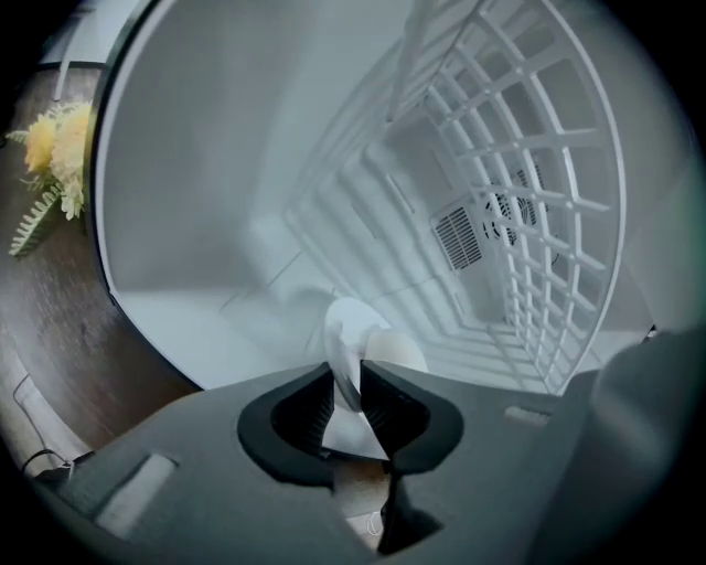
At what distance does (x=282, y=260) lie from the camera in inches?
6.27

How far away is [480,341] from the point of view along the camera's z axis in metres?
0.246

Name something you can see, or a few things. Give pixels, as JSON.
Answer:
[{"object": "plate", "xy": [355, 331]}, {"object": "wire rack", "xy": [530, 221]}]

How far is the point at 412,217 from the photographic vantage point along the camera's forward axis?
206 mm

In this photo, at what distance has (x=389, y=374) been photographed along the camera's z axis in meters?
0.082

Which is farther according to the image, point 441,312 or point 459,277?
point 441,312

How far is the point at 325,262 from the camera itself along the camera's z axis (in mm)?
239

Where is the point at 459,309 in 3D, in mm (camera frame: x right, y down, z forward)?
(197, 51, 268)

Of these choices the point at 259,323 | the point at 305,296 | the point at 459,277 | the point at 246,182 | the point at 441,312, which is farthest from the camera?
the point at 441,312

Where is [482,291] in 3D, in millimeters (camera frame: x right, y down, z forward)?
(230, 18, 246)

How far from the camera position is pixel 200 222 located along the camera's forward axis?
0.072 metres

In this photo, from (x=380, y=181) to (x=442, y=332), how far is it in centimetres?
29.1

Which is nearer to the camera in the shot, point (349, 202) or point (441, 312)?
point (349, 202)

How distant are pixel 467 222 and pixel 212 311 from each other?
29.1 centimetres

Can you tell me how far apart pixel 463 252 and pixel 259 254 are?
0.265m

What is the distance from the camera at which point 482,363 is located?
0.711ft

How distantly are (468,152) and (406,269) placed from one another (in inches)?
6.63

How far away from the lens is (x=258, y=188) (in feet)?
0.325
